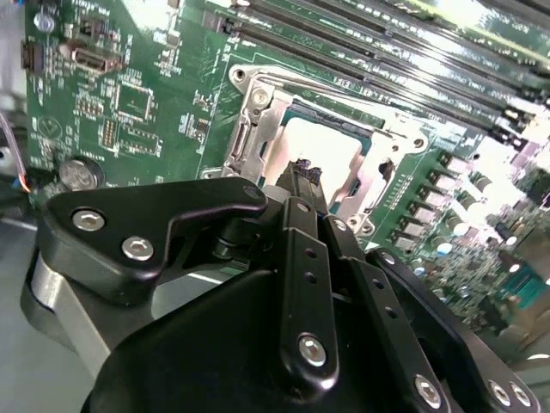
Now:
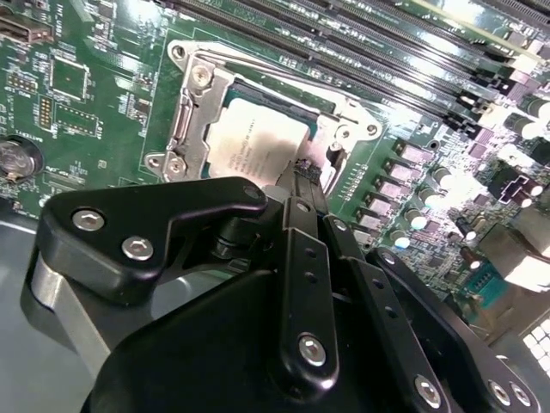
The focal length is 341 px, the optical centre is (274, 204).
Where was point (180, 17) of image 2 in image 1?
[242, 43]
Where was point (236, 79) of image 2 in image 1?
[294, 100]
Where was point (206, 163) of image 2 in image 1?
[262, 178]
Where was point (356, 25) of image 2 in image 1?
[408, 47]
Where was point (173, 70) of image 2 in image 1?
[232, 92]
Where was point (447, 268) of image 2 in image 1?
[485, 271]
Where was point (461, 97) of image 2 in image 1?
[506, 111]
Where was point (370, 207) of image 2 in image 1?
[415, 216]
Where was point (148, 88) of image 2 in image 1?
[208, 108]
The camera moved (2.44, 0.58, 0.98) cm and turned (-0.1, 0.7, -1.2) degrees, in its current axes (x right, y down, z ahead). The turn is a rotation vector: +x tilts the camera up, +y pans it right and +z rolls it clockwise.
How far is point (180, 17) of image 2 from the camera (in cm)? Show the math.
Match in image 1: (242, 43)
Lens distortion: small
With the camera's turn undone = (242, 43) rotated by (0.1, -0.7, 1.2) degrees = (241, 41)
Disparity in x = 241 - 180 = 61 px
Pixels from centre = 241 - 274 = -33 px
Depth = (focal length * move right - pixels from centre * move ahead) / disparity = (341 * 2.44 - (-33) * 0.98) / 61 = (832.04 - (-32.34)) / 61 = 864.38 / 61 = 14.2 cm
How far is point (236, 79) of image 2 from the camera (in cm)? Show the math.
Match in image 1: (294, 100)
Lens distortion: small
With the camera's turn undone = (294, 100) rotated by (0.1, -0.7, 1.2) degrees = (292, 100)
Disparity in x = 292 - 236 = 56 px
Pixels from centre = 292 - 274 = 18 px
Depth = (focal length * move right - pixels from centre * move ahead) / disparity = (341 * 2.44 - 18 * 0.98) / 56 = (832.04 - 17.64) / 56 = 814.4 / 56 = 14.5 cm
